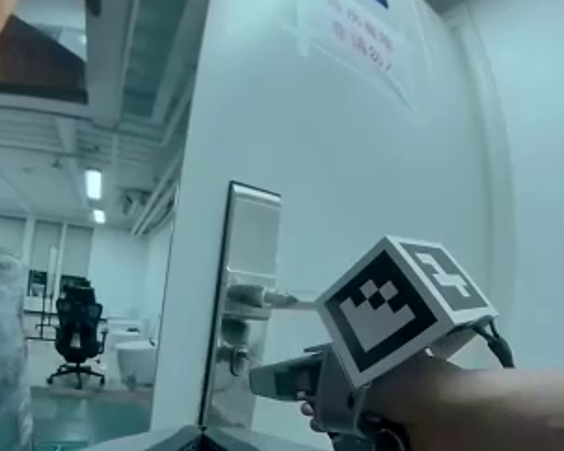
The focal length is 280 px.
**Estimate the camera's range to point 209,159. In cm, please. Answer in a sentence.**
The distance between the lens and point 209,159 is 31.4 cm.

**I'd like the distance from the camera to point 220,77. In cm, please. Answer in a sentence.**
The distance between the lens and point 220,77 is 34.2 cm.

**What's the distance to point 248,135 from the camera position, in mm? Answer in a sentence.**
From where the picture was taken, point 248,135 is about 349 mm away.

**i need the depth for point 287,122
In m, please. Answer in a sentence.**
Point 287,122 lies at roughly 0.389 m from the camera.

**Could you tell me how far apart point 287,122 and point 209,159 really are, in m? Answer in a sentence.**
As the crow flies, point 287,122 to point 209,159 is 0.132 m.

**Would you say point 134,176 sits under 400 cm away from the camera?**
Yep

